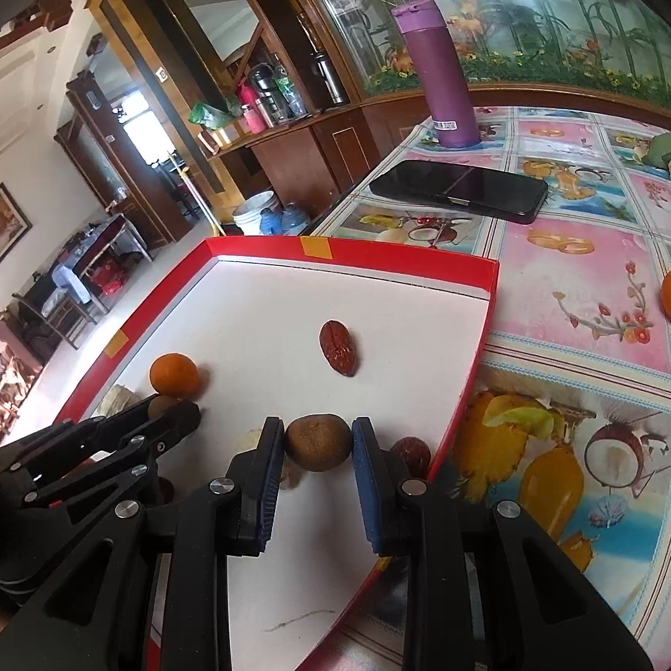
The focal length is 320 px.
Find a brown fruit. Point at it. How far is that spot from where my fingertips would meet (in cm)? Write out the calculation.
Where the fingertips would meet: pixel (316, 432), depth ≈ 12.9 cm
Brown fruit: pixel (335, 338), depth ≈ 16.3 cm
Forward = object depth − fingertip depth = 16.3 − 12.9 = 3.4 cm
Right of the fingertips ≈ 1.0 cm
Down from the fingertips ≈ -4.0 cm
Straight-line distance = √(forward² + right² + down²) = √(3.4² + 1.0² + (-4.0)²) = 5.3 cm
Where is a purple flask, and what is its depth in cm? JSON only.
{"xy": [455, 115], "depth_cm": 30.0}
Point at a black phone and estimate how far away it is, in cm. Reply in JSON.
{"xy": [490, 192], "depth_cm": 21.7}
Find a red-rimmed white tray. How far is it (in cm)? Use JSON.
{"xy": [245, 306], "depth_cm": 23.5}
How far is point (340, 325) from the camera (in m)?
0.168
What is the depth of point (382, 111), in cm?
104.1
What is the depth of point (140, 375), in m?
0.231
